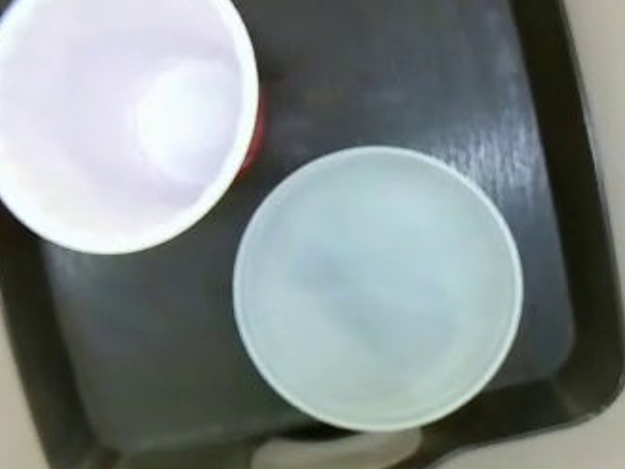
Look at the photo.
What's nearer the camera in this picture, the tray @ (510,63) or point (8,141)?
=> point (8,141)
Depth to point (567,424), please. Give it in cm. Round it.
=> 29
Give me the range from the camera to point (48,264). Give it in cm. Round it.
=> 33
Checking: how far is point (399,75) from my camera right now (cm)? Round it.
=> 30
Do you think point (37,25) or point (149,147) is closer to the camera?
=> point (37,25)
